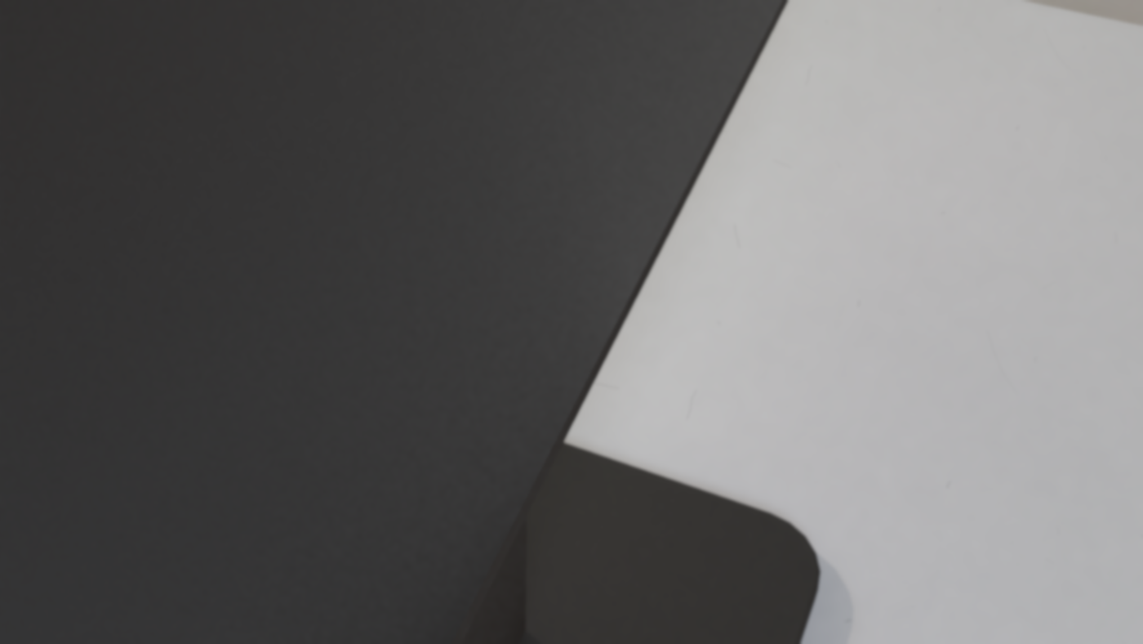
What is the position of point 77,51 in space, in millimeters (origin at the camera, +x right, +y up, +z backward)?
(-50, 27, -147)

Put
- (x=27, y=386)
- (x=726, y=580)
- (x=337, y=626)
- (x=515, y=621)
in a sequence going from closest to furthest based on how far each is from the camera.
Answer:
(x=27, y=386)
(x=337, y=626)
(x=515, y=621)
(x=726, y=580)

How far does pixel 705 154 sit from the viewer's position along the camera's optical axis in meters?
0.504

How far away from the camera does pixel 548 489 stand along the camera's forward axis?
546 mm

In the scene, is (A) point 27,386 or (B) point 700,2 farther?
(B) point 700,2

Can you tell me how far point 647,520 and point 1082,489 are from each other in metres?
0.174

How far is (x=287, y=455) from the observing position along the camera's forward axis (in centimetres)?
23.1

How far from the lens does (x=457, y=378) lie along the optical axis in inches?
12.00

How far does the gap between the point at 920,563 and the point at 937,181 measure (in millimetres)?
215

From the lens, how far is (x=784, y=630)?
0.509m

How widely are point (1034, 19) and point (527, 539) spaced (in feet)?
1.403

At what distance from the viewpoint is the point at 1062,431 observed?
1.917 ft

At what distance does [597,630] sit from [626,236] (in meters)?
0.159

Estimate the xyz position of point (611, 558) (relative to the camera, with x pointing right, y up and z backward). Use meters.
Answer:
(0.014, -0.086, -0.526)

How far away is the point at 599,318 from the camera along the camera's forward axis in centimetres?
41.9

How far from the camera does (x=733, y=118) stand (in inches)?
27.85

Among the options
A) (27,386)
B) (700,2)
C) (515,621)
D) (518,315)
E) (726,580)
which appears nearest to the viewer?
(27,386)

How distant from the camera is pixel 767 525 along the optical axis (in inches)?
21.19

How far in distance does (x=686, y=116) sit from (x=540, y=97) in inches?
6.11

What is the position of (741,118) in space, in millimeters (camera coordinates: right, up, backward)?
(83, 99, -707)

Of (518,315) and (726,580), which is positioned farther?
(726,580)

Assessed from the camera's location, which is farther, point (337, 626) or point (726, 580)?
point (726, 580)

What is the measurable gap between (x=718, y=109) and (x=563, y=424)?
0.142 m
